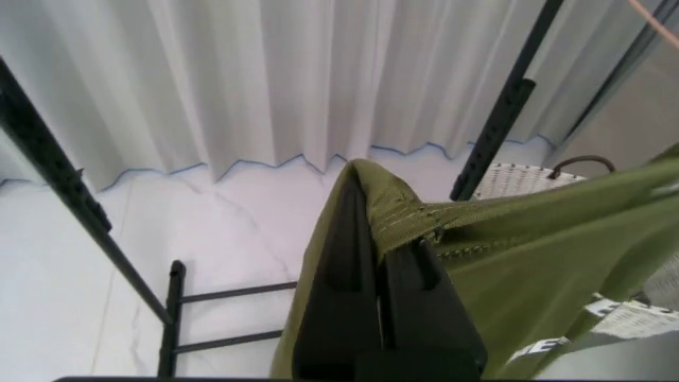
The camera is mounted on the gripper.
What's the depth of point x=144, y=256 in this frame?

109.4 centimeters from the camera.

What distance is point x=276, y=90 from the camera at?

116.2 centimeters from the camera.

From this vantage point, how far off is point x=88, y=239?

Point x=88, y=239 sits about 110.7 centimeters away.

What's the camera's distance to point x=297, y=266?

Its depth is about 112.1 centimeters.

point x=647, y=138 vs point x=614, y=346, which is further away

It's point x=647, y=138.

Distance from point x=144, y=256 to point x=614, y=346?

About 148.3 centimeters, straight-line.

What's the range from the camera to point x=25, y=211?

It's about 115.3 centimeters away.

